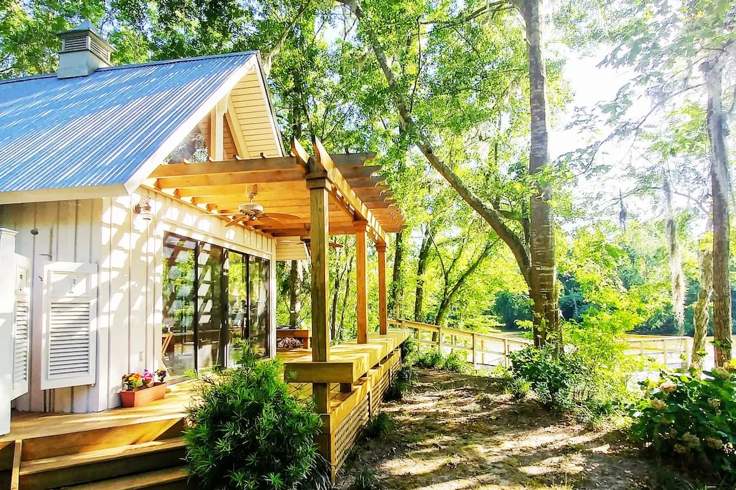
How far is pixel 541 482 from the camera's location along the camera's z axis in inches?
161

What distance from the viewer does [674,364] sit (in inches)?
455

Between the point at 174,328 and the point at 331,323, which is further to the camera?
the point at 331,323

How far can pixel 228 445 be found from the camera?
318cm

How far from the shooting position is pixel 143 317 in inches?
203

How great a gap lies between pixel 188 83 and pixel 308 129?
8327 mm

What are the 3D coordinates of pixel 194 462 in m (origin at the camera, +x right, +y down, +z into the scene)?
(-1.22, 1.53, 3.24)

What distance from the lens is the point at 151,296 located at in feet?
17.4

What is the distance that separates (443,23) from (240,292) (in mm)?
7219

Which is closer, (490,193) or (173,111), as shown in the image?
(173,111)

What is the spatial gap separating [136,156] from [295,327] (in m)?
9.21

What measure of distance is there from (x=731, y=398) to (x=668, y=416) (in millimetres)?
538

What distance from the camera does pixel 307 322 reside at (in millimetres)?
19009

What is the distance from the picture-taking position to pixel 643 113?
5.70m

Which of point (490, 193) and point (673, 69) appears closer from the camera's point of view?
point (673, 69)

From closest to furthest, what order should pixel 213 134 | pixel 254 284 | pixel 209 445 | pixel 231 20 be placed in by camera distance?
1. pixel 209 445
2. pixel 213 134
3. pixel 254 284
4. pixel 231 20

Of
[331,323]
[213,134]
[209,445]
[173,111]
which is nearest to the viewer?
[209,445]

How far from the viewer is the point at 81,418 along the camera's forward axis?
4122mm

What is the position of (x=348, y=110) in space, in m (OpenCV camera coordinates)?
(-0.64, -4.38, 14.94)

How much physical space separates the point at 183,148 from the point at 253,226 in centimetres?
216

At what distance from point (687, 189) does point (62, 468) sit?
29.5ft

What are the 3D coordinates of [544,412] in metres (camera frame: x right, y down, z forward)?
(2.39, 2.27, 6.24)

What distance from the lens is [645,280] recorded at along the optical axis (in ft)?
36.8
